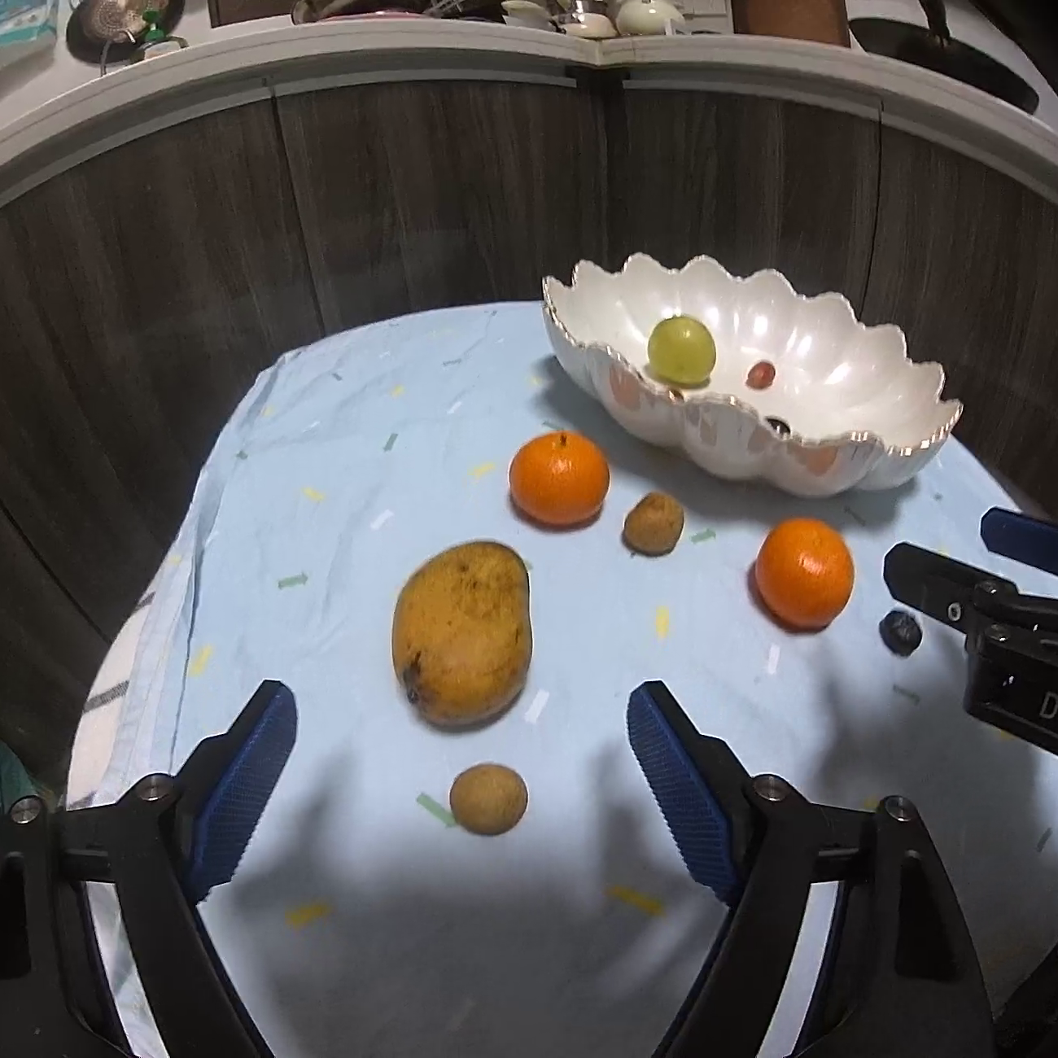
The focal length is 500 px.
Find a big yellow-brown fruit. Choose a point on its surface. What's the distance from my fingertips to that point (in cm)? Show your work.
Where the fingertips would meet: at (461, 682), depth ≈ 13.1 cm
Big yellow-brown fruit: at (460, 637), depth ≈ 15.0 cm
Forward = object depth - fingertip depth = 15.0 - 13.1 = 1.9 cm
Right of the fingertips ≈ 0.0 cm
Down from the fingertips ≈ -0.9 cm
Distance = √(forward² + right² + down²) = √(1.9² + 0.0² + (-0.9)²) = 2.1 cm
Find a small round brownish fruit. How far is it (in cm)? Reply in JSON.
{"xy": [487, 798], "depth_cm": 13.0}
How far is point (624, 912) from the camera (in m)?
0.11
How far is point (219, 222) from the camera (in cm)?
34.5
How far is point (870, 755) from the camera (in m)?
0.13
